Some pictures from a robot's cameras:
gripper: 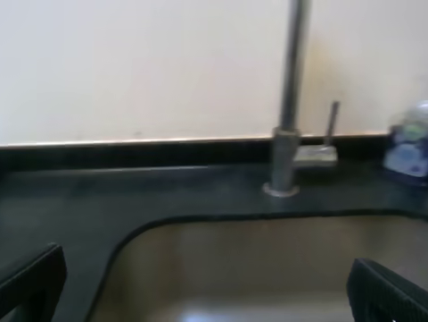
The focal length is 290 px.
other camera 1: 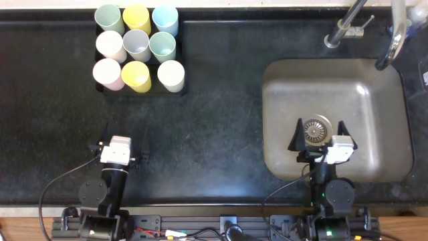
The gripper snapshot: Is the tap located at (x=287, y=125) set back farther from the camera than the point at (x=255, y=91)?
no
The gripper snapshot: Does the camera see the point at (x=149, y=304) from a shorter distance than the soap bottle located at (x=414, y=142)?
yes
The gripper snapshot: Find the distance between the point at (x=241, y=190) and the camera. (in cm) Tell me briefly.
Close to 45.2 cm.
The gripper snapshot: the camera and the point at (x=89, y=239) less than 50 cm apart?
yes
